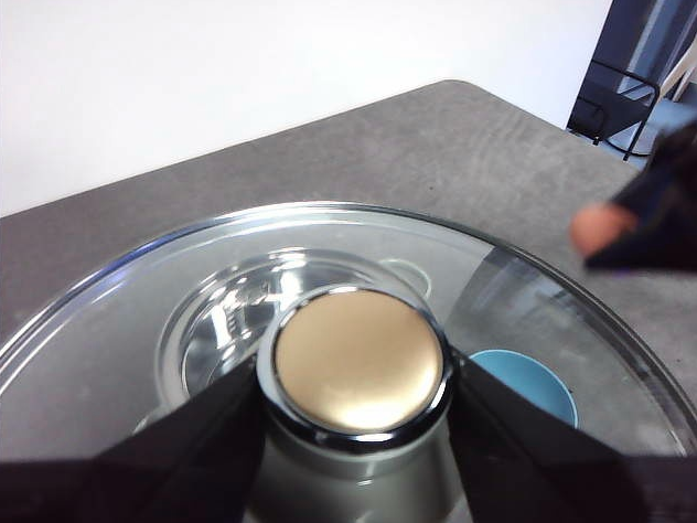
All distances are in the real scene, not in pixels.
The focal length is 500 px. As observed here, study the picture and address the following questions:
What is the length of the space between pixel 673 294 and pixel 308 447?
733 mm

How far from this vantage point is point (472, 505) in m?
0.105

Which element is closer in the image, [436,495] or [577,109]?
[436,495]

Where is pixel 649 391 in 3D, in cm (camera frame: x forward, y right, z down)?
(19.2, 11.5, 5.0)

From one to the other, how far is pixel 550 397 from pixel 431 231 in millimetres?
325

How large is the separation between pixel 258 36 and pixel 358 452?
0.814 meters

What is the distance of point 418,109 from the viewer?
1027 millimetres

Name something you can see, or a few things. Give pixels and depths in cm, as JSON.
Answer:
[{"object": "knob", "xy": [356, 359], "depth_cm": 10.3}, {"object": "lid", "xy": [325, 328], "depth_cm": 10.9}]

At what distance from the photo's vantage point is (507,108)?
1.052 metres

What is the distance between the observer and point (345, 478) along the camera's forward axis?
10.2 centimetres

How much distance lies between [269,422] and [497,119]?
1.012m

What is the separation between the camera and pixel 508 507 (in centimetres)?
8.7

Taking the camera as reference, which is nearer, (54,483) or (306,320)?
(54,483)

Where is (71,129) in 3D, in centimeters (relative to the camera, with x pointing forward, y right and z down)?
(69.7, -38.1, -18.1)

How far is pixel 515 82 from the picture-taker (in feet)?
4.346

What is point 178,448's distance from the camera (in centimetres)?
8.2

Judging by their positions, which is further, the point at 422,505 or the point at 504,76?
the point at 504,76

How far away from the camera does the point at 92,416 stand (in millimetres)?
444
